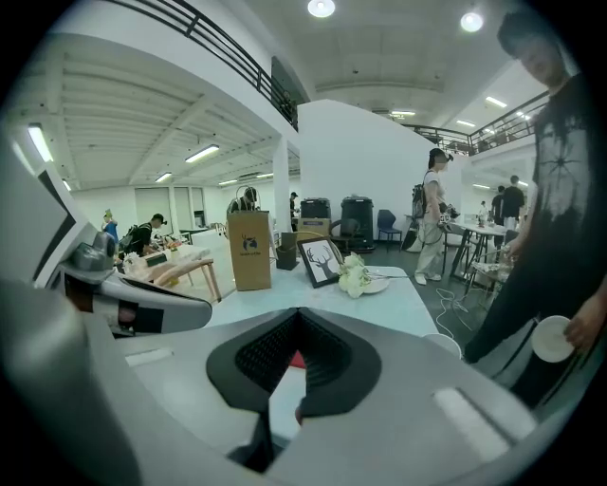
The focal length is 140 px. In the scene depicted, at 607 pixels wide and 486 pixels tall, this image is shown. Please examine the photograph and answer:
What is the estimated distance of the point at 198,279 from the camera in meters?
2.274

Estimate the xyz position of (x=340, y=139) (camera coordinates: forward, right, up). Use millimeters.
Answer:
(2708, 855, 2196)

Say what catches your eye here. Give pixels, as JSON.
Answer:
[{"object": "cup", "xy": [443, 345]}]

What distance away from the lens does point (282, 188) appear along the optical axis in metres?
2.685

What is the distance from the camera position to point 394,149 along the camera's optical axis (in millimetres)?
2380

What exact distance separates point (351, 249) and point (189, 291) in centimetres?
282.9

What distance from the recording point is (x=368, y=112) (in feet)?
7.729

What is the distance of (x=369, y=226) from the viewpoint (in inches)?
93.82

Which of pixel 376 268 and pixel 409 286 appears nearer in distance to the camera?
pixel 409 286

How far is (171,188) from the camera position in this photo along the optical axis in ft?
12.555

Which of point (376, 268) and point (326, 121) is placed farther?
point (326, 121)

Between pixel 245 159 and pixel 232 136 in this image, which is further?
pixel 245 159

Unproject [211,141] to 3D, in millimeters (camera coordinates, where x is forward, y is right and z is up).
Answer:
(2529, -2027, 2185)

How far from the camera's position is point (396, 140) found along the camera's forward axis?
2.314 m

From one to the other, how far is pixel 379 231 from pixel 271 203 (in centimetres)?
343.9

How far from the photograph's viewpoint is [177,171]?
11.711ft

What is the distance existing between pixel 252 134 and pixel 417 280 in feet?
12.928

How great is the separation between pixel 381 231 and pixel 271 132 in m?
2.820
